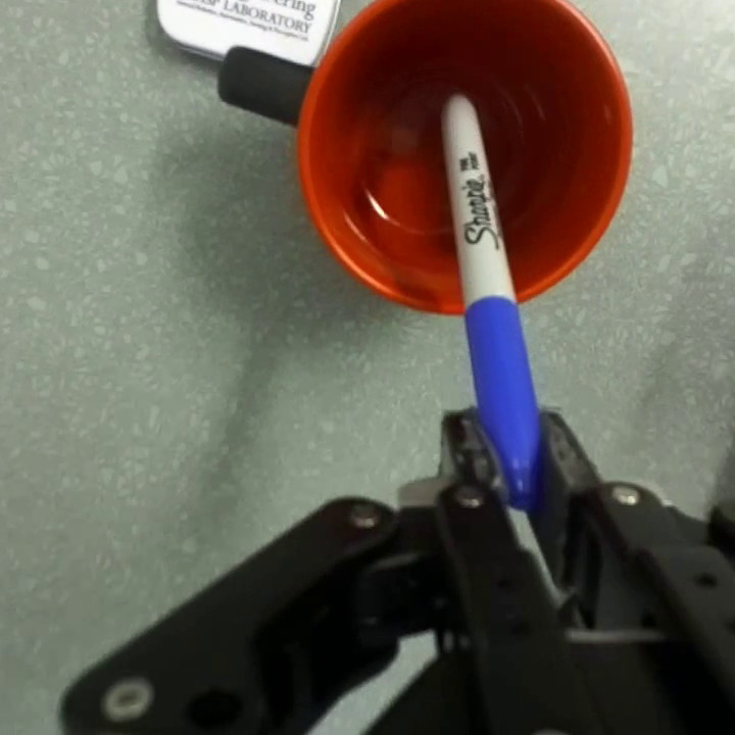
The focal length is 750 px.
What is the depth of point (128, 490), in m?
0.33
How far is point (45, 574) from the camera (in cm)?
33.8
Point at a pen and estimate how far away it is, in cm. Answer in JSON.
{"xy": [493, 325], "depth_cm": 17.3}
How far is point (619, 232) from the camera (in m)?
0.29
